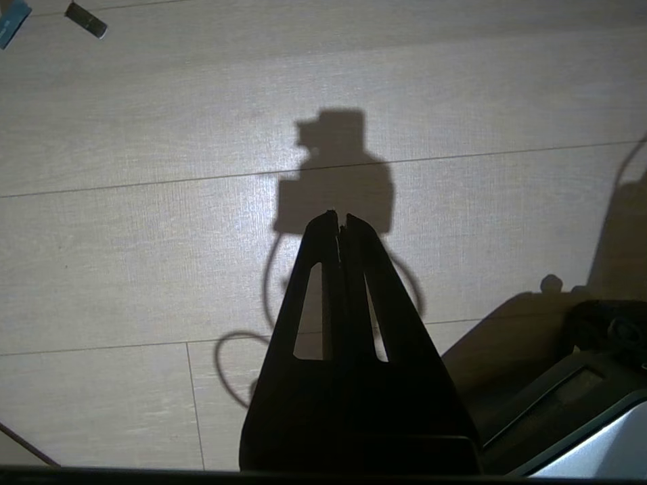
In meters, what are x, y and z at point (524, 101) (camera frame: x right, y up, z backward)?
(0.231, 0.163, -0.520)

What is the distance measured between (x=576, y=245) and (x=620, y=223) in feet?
0.189

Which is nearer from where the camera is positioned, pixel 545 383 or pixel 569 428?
pixel 569 428

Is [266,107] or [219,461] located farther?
[219,461]

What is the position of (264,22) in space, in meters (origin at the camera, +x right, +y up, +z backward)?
(-0.066, 0.249, -0.496)

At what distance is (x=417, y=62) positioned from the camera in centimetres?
50.8

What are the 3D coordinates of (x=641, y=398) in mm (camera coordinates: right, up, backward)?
(232, -114, -329)

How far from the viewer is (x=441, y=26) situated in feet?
1.652

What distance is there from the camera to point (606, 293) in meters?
0.559

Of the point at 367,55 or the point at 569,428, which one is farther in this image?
the point at 367,55

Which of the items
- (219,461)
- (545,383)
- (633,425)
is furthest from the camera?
(219,461)

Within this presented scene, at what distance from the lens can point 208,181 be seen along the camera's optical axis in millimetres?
521

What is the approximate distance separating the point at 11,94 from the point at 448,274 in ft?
1.851

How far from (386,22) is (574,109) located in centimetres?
23.9

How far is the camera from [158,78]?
501 mm

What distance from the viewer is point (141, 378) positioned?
1.824ft

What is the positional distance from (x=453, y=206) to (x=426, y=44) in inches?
7.40

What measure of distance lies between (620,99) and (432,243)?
0.269 metres

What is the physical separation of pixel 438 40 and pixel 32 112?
47.9cm

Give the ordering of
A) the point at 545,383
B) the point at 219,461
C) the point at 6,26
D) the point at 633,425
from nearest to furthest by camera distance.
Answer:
1. the point at 633,425
2. the point at 545,383
3. the point at 6,26
4. the point at 219,461

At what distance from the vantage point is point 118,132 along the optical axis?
20.02 inches

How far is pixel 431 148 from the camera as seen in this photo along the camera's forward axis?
524 mm

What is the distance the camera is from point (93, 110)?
1.653 feet
